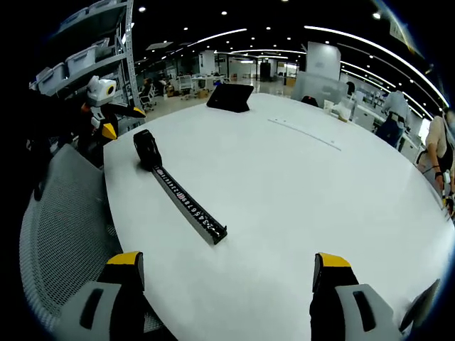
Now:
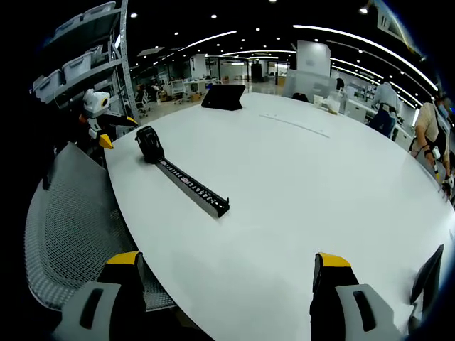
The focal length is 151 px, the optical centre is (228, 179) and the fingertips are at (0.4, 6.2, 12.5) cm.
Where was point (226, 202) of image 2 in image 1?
[223, 229]
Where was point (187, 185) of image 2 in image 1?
[182, 203]
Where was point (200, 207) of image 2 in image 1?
[195, 230]
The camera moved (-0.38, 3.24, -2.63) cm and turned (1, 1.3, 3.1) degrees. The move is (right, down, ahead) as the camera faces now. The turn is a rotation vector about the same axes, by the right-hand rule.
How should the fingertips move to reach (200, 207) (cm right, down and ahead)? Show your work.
Match in image 1: (195, 230)
Lens distortion: small
Corrected for the turn = (195, 230) rotated by (-1, -1.3, -3.1) degrees = (194, 235)
Disparity in y = 235 − 207 = 28 px
Pixels from centre = 235 − 179 = 56 px
Depth = (focal length × move down − pixels from centre × move ahead) ÷ disparity = (151 × 3.24 − 56 × (-2.63)) ÷ 28 = (489.24 − (-147.28)) ÷ 28 = 636.52 ÷ 28 = 22.7 cm
Right of the camera ≈ -4.4 cm
Down from the camera ≈ 4.3 cm
From the fingertips = (right, down, depth) − fingertips = (-4.4, 4.3, 22.7) − (0.4, 6.2, 12.5) = (-4.8, -1.9, 10.2) cm
If I closed now, would that point be between the fingertips? no
